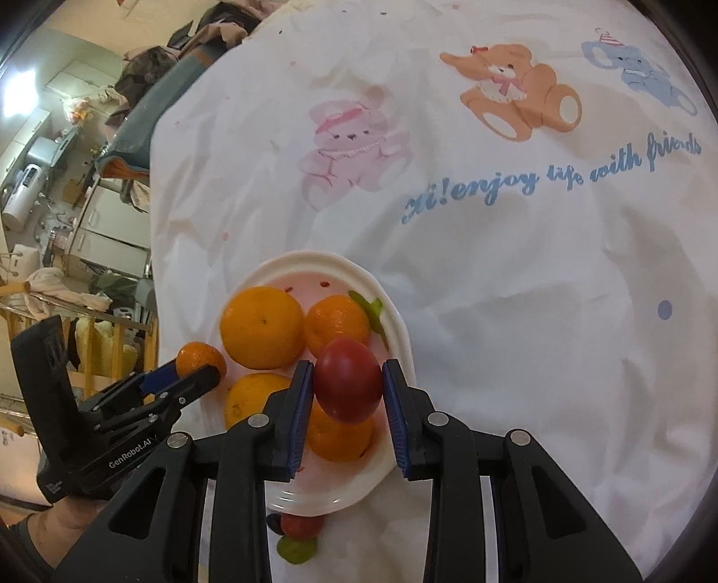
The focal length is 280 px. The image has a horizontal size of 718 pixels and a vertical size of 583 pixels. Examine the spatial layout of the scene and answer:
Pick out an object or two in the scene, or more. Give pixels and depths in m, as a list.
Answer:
- oranges (339, 437): 0.145 m

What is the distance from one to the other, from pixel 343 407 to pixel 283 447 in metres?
0.039

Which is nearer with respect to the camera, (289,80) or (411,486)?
(411,486)

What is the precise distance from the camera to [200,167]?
1.165 ft

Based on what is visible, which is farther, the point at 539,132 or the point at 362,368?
the point at 539,132

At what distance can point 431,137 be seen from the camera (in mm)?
171

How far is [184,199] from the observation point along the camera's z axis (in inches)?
13.53

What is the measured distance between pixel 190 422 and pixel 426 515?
0.845 ft

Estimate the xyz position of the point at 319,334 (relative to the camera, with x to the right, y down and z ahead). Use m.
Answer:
(-0.017, 0.022, 0.166)

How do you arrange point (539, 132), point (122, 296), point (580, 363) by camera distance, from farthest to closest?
point (122, 296), point (539, 132), point (580, 363)

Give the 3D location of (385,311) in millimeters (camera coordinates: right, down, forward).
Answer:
(22, 7, 162)

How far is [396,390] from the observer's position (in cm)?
9.2

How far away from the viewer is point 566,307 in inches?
4.37

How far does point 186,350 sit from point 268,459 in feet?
0.536

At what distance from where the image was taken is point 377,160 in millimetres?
208

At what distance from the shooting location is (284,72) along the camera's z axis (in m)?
0.316

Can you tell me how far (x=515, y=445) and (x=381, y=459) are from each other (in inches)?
3.87

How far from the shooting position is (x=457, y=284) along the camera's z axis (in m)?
0.150
